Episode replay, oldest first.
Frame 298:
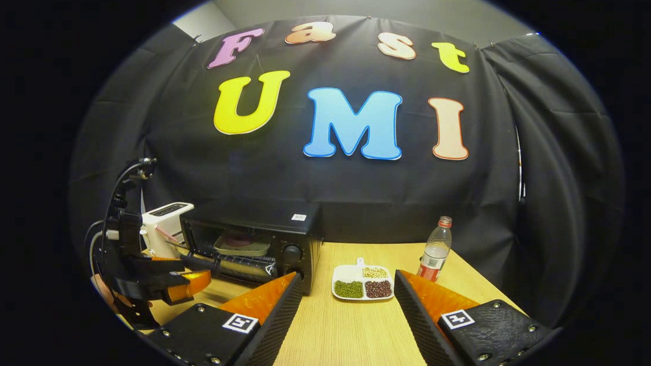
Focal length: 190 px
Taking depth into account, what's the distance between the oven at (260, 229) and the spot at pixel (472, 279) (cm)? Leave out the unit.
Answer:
57.0
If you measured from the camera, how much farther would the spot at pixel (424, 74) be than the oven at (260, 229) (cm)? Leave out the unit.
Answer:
26.6
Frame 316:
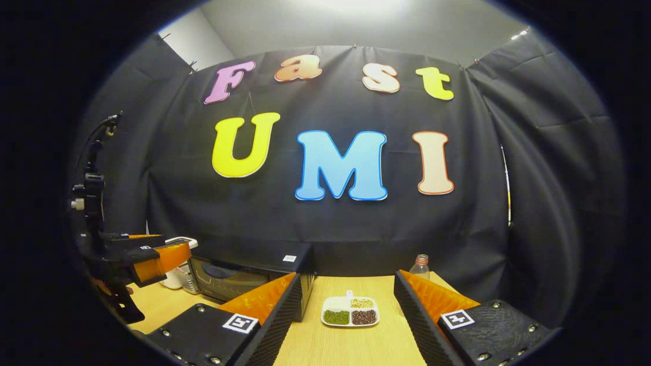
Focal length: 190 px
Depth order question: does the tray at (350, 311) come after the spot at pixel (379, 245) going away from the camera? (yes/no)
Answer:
no
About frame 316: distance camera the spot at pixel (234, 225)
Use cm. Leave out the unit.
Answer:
69.1
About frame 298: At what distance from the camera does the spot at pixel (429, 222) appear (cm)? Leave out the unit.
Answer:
61.7
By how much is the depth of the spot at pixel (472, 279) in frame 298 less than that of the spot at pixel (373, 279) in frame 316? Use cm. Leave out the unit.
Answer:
26.6
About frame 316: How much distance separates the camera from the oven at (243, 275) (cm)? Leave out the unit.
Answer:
35.6
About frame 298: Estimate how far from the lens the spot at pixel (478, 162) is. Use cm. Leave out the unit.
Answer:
58.5
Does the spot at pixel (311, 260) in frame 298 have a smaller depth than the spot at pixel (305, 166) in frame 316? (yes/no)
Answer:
yes
